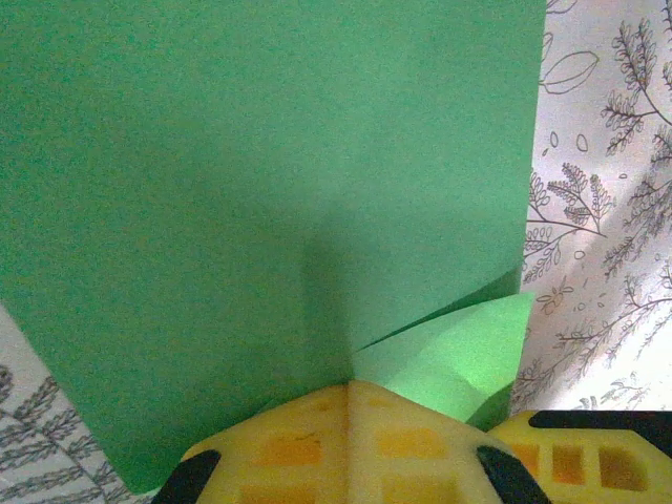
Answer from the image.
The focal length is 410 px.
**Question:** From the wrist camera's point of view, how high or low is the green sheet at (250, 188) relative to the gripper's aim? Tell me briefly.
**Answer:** Move 53 millimeters up.

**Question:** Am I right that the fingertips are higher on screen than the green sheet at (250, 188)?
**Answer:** No.

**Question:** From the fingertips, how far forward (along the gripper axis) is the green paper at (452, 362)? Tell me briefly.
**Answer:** 15 millimeters from the fingertips.

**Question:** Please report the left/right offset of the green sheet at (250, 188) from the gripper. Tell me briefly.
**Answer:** 16 millimeters left, roughly.

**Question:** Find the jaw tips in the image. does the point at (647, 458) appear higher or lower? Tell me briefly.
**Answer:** In the image, the point at (647, 458) appears lower than the jaw tips.

